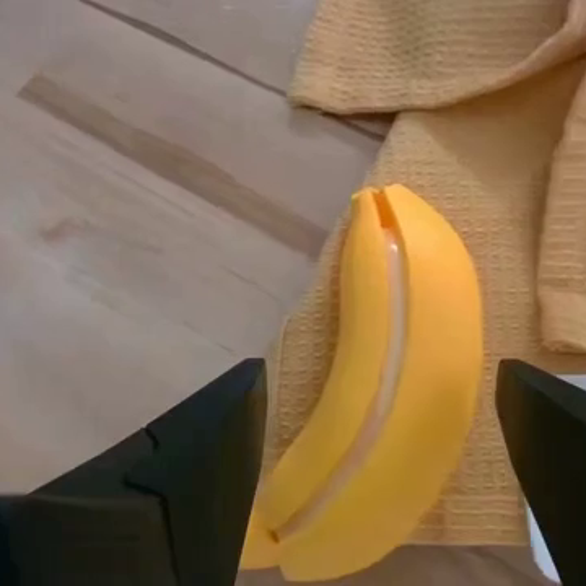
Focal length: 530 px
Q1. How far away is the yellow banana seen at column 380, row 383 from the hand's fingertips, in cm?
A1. 0.6 centimeters

